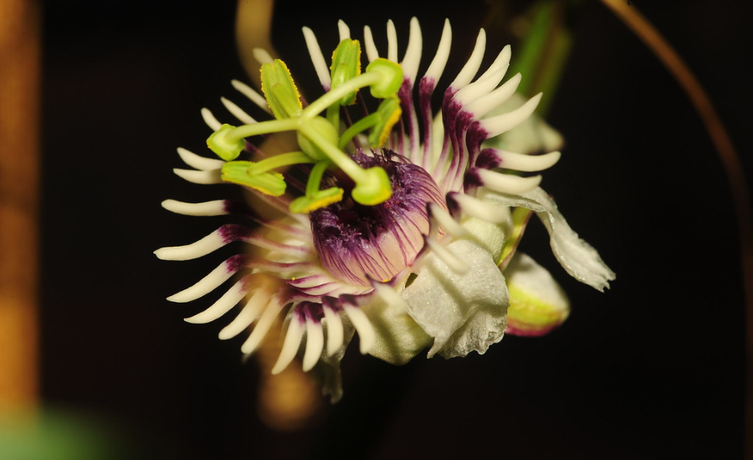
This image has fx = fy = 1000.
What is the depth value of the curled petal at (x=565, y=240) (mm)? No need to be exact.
74 millimeters
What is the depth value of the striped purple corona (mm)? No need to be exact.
78 millimeters
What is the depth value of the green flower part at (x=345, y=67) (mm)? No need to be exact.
75 millimeters
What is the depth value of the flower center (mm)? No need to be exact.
78 millimeters
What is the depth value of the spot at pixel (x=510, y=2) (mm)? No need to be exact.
96 millimeters
